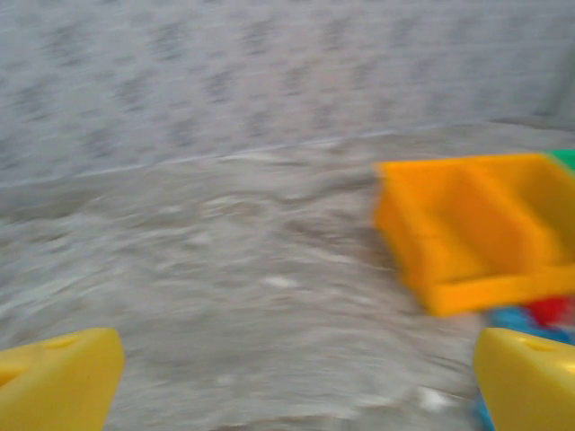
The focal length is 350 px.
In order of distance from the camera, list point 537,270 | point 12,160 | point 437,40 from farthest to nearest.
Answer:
point 437,40, point 12,160, point 537,270

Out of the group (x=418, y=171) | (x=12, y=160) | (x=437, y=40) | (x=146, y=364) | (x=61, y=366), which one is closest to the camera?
(x=61, y=366)

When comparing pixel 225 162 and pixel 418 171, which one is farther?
pixel 225 162

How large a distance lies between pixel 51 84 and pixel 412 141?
0.548 metres

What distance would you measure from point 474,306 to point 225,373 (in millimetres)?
241

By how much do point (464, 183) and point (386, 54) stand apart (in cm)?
26.0

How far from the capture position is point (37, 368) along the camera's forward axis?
0.224ft

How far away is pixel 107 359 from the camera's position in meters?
0.088

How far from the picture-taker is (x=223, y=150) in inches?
22.34

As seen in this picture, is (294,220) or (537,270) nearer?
(537,270)

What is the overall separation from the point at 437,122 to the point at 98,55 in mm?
591

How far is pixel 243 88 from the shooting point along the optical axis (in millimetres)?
513

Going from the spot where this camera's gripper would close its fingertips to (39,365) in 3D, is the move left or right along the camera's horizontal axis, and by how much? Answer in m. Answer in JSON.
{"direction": "left", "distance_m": 0.052}

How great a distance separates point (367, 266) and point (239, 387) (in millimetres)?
191

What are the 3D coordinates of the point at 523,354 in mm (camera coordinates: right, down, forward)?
(49, 29, 74)

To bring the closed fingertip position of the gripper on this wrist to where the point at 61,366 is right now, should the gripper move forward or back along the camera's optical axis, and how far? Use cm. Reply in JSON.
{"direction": "back", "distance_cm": 2.1}

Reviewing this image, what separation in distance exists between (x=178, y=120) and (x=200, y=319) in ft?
0.992

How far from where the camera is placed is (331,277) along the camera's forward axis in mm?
391

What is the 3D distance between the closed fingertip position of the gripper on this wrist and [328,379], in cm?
24.2

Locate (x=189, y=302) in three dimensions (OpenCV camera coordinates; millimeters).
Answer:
(-104, 87, 356)

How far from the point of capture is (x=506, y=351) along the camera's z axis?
0.262 feet

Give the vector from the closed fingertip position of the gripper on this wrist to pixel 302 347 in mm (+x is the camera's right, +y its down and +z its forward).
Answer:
(8, 88, 234)

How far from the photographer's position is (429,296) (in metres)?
0.335

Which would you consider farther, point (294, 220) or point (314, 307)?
point (294, 220)

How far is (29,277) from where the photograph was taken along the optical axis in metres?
0.363

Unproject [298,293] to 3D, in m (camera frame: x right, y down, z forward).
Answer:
(0.007, 0.081, 0.372)

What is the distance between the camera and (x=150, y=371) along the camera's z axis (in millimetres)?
302
